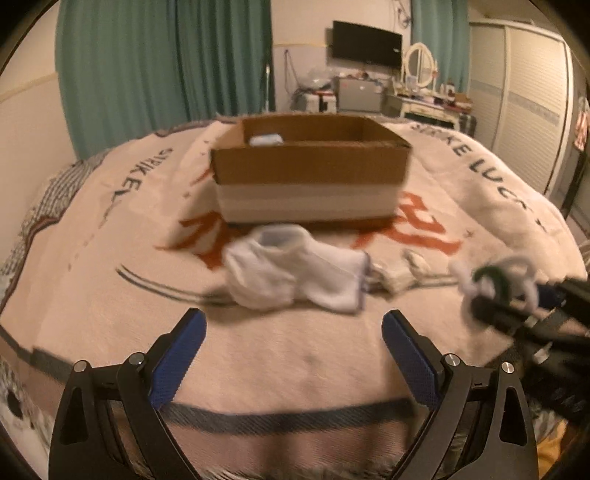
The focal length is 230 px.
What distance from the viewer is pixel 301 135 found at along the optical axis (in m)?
0.356

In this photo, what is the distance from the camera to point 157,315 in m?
0.171

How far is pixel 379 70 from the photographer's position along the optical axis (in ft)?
5.316

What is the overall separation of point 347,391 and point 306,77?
7.476 ft

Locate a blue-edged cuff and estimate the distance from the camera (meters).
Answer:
(367, 273), 0.213 meters

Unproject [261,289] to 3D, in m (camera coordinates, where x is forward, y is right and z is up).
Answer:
(0.185, -0.026, -0.034)

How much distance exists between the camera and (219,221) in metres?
0.306

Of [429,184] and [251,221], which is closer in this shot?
[251,221]

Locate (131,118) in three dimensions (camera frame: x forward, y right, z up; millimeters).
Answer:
(1009, -1033, 836)

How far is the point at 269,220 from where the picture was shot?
25.1cm

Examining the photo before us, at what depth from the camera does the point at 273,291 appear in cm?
18.9

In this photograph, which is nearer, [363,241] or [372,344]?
[372,344]

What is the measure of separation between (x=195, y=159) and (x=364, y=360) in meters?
0.493

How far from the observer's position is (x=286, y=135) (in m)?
0.355

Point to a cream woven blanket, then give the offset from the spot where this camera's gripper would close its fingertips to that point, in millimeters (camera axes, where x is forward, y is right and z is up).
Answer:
(111,296), offset (28, -167, -9)

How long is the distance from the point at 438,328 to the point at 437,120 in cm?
256.2

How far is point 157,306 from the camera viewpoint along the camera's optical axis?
0.590 feet

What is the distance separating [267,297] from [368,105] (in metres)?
2.070
